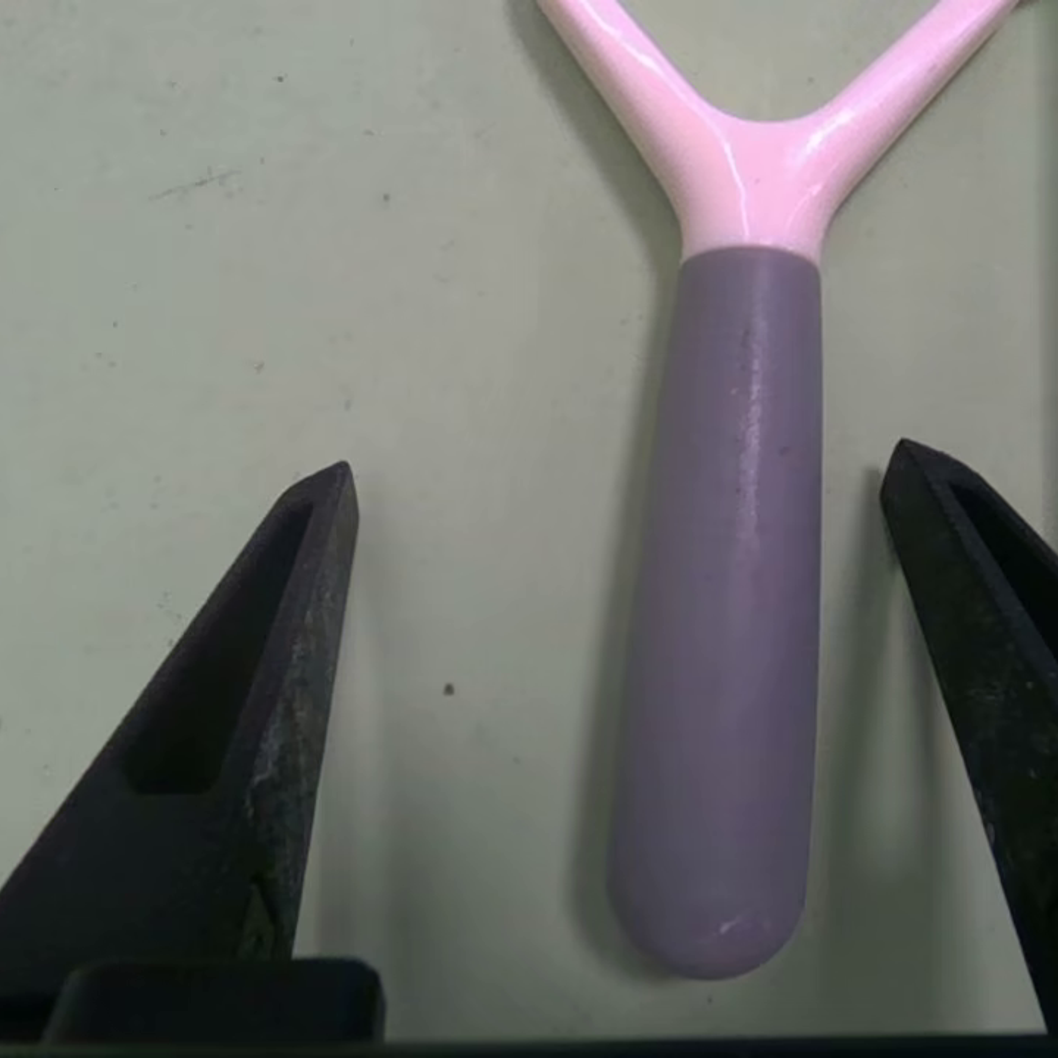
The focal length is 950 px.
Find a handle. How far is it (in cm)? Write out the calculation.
Location: (741, 362)
Edge pixels: (701, 975), (748, 247)
Apparent size = √((748 - 701)² + (975 - 247)²) = 730 px
Real size ≈ 8.5 cm
Distance from the camera = focal length × real size / apparent size = 950 × 8.5 / 730 = 11.1 cm
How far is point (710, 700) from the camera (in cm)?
10.6
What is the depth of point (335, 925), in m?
0.14
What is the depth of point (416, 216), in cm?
14.8
